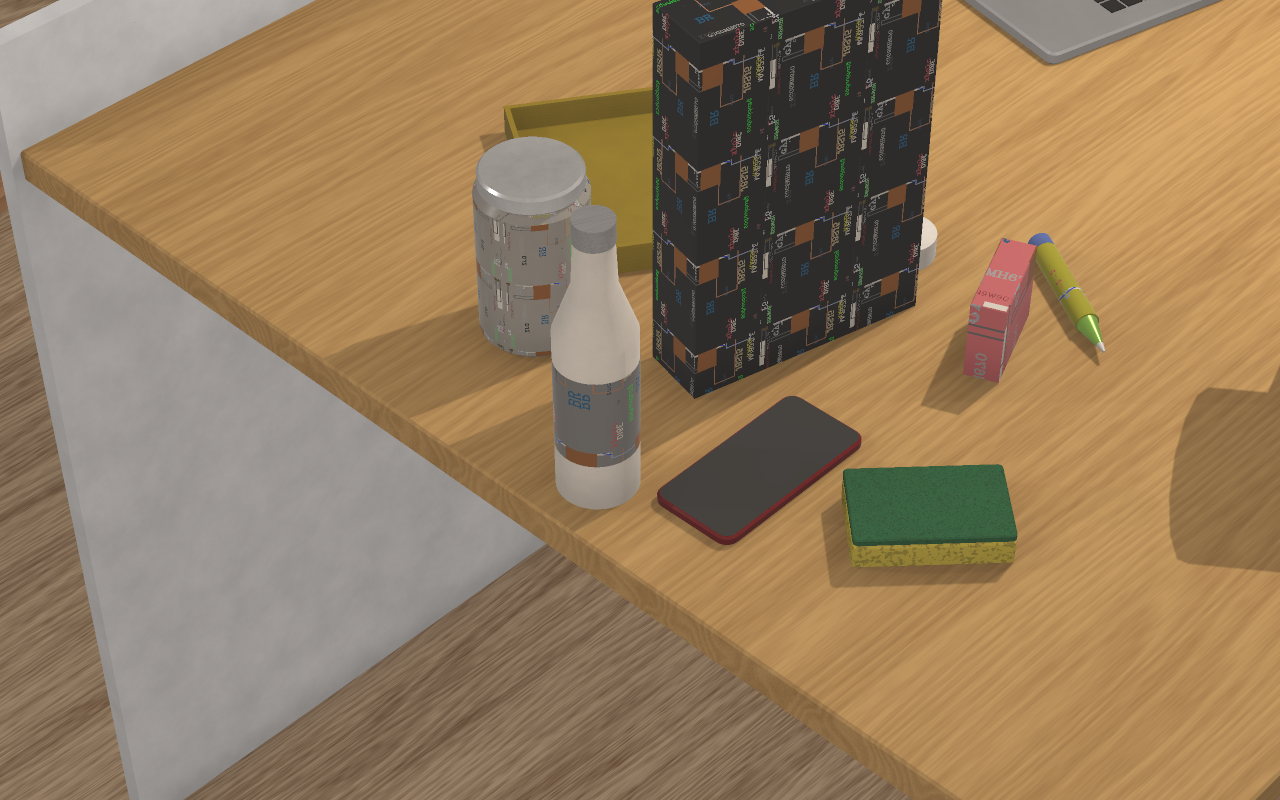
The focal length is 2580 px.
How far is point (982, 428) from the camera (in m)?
1.86
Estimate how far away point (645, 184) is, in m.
2.07
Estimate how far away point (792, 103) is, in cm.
175.8
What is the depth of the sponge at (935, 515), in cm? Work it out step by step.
Real size ≈ 11.4 cm
Opposite edges: (844, 518), (1012, 513)
Size in pixels = √((1012 − 844)² + (518 − 513)²) = 168 px
Depth = focal length × real size ÷ size in pixels = 2580 × 11.4 ÷ 168 = 175.1 cm
